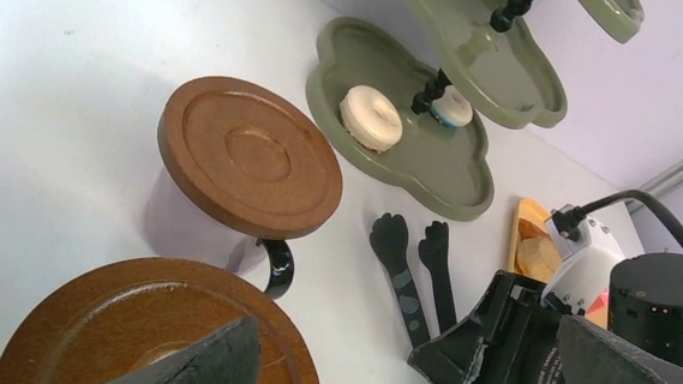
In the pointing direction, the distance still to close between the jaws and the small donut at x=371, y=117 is 35.9 cm.
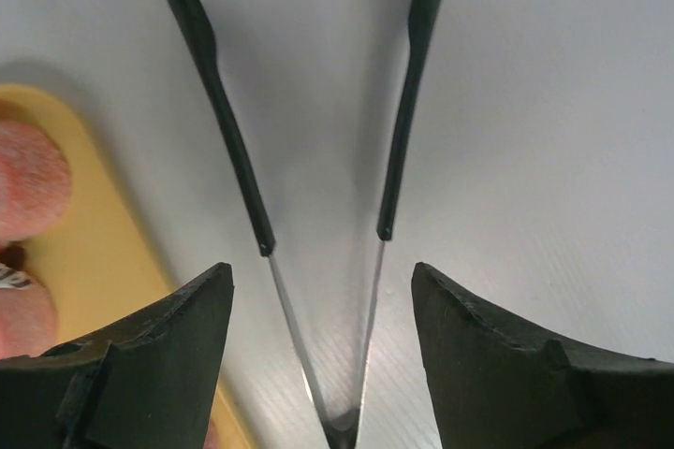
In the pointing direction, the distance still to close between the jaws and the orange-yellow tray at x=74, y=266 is 2.6 cm.
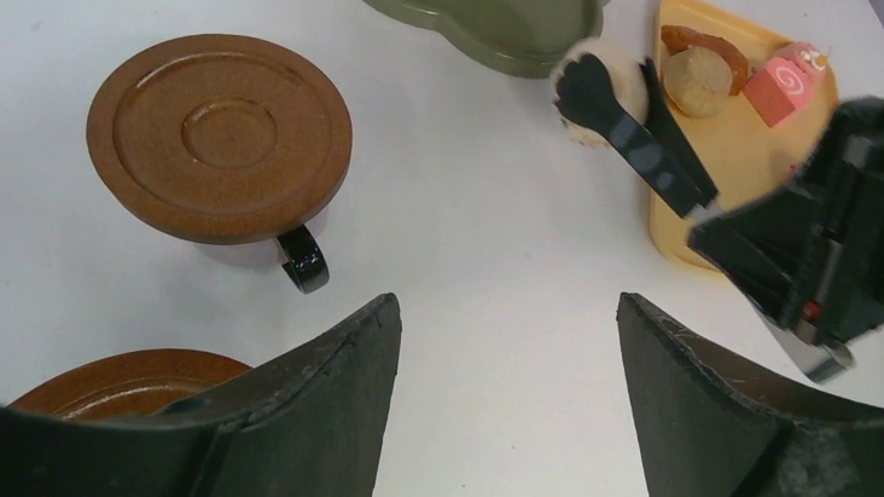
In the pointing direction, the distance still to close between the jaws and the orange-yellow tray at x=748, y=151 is 29.9 cm.
